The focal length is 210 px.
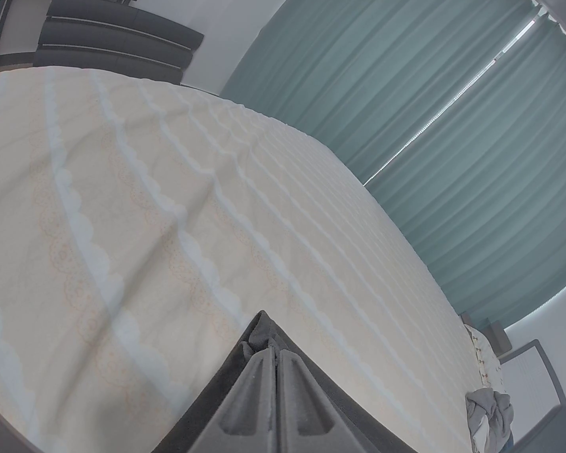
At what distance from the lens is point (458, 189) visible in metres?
1.133

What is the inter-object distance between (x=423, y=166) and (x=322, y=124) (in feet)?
2.594

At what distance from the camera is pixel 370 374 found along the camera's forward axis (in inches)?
7.86

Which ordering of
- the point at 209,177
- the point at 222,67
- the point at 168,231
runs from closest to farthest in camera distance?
the point at 168,231 → the point at 209,177 → the point at 222,67

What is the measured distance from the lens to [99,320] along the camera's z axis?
8.4 cm

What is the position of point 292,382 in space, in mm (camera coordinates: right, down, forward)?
(4, 57, 63)

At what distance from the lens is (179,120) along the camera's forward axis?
0.970 feet

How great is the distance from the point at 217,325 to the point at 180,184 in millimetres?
150

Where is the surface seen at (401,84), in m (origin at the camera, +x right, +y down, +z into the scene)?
(0.807, -0.994, 1.166)

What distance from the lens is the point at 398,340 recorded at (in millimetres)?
290

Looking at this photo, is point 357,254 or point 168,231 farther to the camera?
point 357,254

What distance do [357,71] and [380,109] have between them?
33.9cm

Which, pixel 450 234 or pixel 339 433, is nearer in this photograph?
pixel 339 433

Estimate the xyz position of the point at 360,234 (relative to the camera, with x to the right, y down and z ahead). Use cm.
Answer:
(18.9, 1.7, 49.0)

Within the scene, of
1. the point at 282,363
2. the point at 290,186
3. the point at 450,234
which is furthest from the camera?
the point at 450,234

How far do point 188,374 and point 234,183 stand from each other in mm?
228

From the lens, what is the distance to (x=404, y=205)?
1.335m

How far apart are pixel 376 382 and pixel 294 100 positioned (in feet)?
6.040

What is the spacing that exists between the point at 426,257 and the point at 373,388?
147.5 cm

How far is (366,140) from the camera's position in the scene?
1.381 m

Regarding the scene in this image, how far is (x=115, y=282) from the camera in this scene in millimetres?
103

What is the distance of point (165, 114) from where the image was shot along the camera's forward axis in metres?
0.274

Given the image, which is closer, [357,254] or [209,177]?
[209,177]
